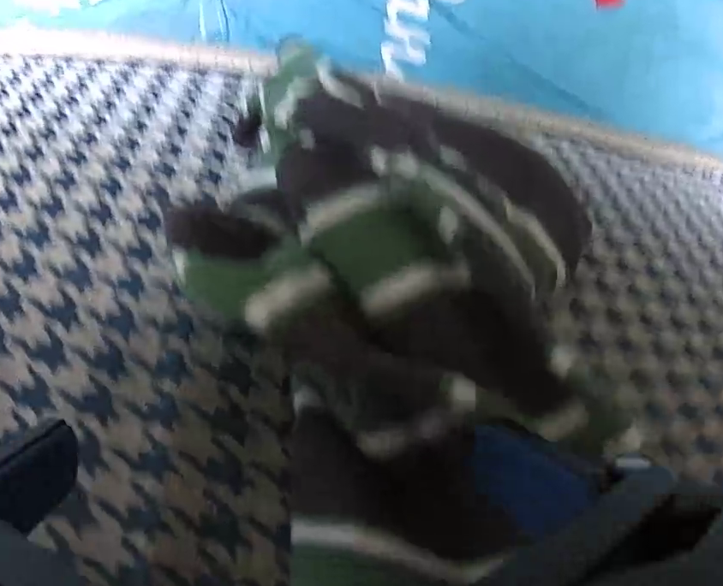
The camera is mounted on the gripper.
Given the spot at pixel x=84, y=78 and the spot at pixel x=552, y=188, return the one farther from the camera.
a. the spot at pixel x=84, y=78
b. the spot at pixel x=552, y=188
a
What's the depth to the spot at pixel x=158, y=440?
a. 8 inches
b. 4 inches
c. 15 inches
a
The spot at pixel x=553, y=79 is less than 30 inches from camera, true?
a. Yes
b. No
a
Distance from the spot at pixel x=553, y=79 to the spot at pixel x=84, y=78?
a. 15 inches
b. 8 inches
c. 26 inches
a
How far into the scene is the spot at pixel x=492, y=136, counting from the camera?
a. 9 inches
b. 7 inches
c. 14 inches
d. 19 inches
c
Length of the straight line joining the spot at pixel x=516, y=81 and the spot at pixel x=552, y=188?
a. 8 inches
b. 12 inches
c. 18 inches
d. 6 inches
a
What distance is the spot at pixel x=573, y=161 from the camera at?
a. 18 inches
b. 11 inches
a
